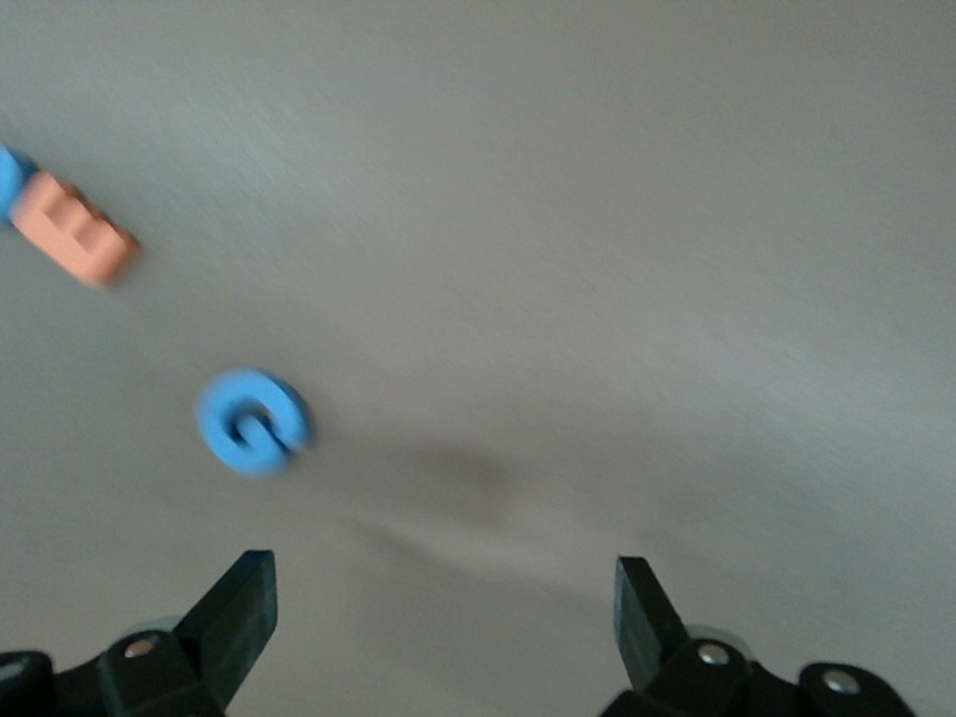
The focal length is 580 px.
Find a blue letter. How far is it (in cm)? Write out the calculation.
Pixel: (256, 423)
Opposite edges: (214, 383), (288, 456)
Size in the image = √((288 - 214)² + (456 - 383)²) = 104 px
True size ≈ 3.4 cm
Distance from the camera = focal length × true size / size in the image = 580 × 3.4 / 104 = 19.0 cm
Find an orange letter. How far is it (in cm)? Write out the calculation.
Pixel: (75, 227)
Opposite edges: (50, 257), (93, 205)
Size in the image = √((93 - 50)² + (257 - 205)²) = 67 px
True size ≈ 2.2 cm
Distance from the camera = focal length × true size / size in the image = 580 × 2.2 / 67 = 19.0 cm
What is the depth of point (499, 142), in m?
0.189
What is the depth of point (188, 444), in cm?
19.6
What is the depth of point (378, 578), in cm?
20.1
